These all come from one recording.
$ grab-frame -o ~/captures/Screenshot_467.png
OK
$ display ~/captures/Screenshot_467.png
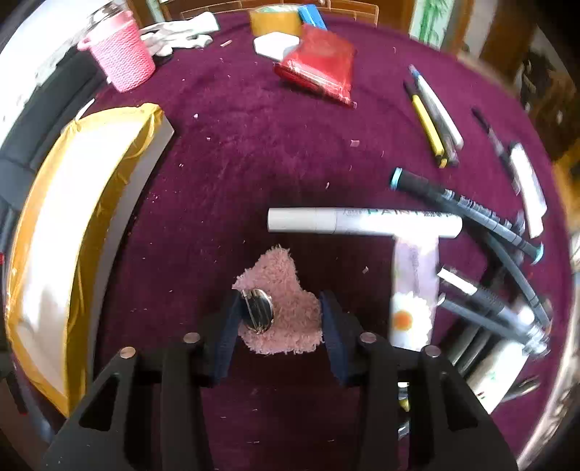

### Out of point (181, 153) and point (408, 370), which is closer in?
Point (408, 370) is closest.

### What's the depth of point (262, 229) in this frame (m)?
Around 0.148 m.

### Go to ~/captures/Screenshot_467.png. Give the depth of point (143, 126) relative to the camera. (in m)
Roughly 0.139 m.

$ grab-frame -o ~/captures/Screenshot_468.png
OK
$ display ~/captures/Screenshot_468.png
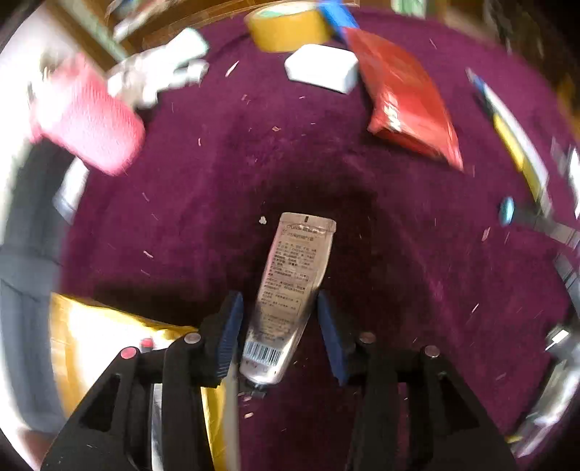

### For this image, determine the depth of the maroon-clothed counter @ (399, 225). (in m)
The maroon-clothed counter @ (399, 225) sits about 0.128 m away.

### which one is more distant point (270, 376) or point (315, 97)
My answer is point (315, 97).

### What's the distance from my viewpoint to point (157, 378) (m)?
It's roughly 0.063 m from the lens.

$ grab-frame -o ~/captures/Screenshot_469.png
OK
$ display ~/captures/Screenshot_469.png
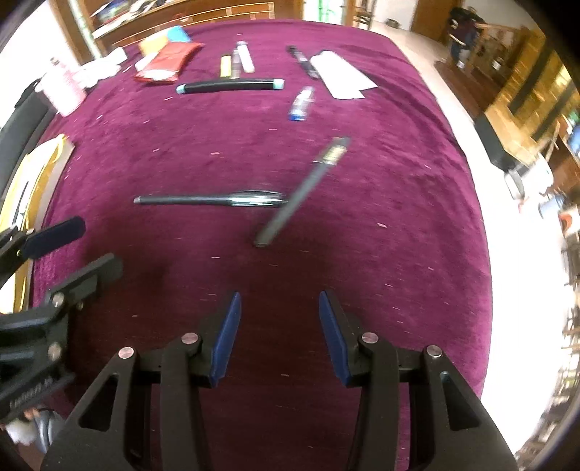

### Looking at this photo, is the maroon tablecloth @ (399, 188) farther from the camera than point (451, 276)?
Yes.

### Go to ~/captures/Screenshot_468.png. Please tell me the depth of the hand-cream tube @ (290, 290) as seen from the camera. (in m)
0.118 m from the camera.

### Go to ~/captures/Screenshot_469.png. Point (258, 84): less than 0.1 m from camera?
No.

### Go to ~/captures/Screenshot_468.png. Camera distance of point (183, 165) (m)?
The depth is 0.185 m.

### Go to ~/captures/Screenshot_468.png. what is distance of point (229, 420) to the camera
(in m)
Looks like 0.104 m.

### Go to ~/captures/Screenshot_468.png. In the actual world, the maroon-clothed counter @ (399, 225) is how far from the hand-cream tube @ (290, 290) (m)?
I get 0.080 m.

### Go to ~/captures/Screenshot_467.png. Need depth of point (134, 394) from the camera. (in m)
It's about 0.047 m away.

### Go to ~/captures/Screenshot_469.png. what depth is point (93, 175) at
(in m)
Depth: 0.211 m.

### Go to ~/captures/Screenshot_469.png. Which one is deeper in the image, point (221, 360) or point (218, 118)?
Point (218, 118), it's more distant.

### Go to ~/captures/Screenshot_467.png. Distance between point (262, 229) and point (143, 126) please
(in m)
It's about 0.130 m.

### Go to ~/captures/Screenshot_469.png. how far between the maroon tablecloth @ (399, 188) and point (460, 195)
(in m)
It's about 0.080 m.

